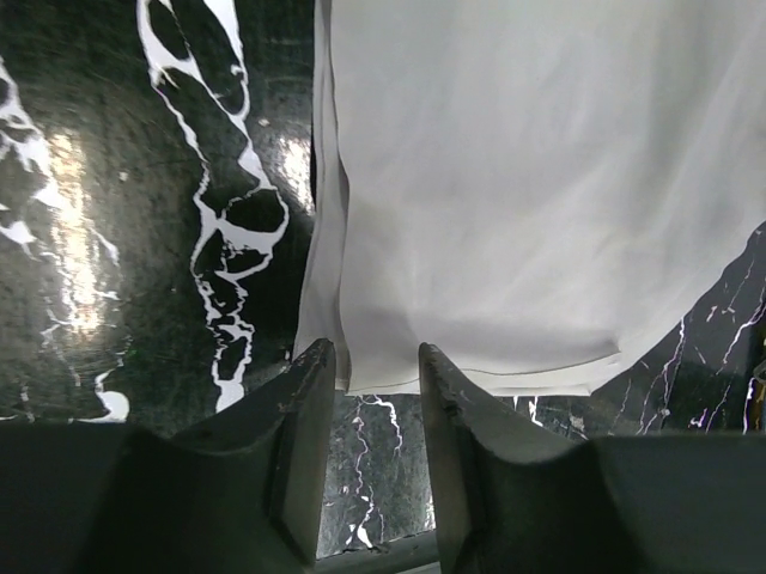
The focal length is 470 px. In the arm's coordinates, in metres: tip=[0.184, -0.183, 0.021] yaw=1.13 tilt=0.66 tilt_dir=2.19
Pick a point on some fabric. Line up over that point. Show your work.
Fabric: at (541, 170)
Where the gripper would land: (365, 336)
Gap right in the image ≈ 0.066 m
Gap up in the image ≈ 0.055 m
Image right, in the arm's axes = (cos(yaw), sin(yaw)) = (cos(1.13), sin(1.13)) = (0.427, 0.904)
Image up, in the arm's axes = (-sin(yaw), cos(yaw)) = (-0.904, 0.427)
Move = gap right × image right + gap up × image up = 0.066 × (0.427, 0.904) + 0.055 × (-0.904, 0.427) = (-0.022, 0.083) m
Goal = tip + move = (0.184, -0.183) + (-0.022, 0.083) = (0.162, -0.100) m
Distance to move = √((-0.022)² + 0.083²) = 0.086 m
Already lined up (within 0.02 m)? 0.086 ≥ 0.02, so no
